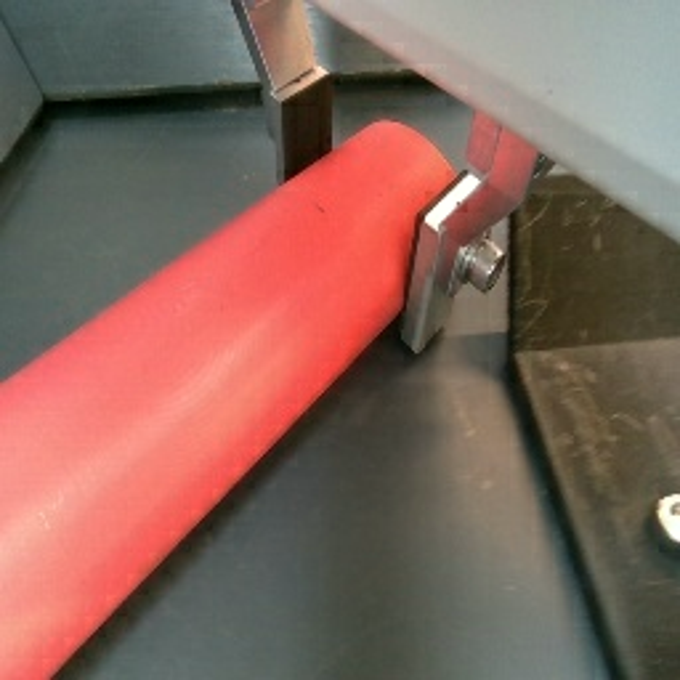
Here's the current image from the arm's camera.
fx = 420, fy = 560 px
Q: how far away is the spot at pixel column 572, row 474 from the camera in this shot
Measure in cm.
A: It's about 10.8 cm away.
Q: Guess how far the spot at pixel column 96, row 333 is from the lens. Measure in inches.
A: It's roughly 4.1 in from the lens.
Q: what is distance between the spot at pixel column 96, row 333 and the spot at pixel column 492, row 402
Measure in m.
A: They're about 0.113 m apart.
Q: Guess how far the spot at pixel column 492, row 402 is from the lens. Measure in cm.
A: Depth: 12.8 cm.
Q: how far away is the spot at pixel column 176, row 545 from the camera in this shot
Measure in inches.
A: Roughly 4.2 in from the viewpoint.
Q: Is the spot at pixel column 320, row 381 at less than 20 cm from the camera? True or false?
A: True
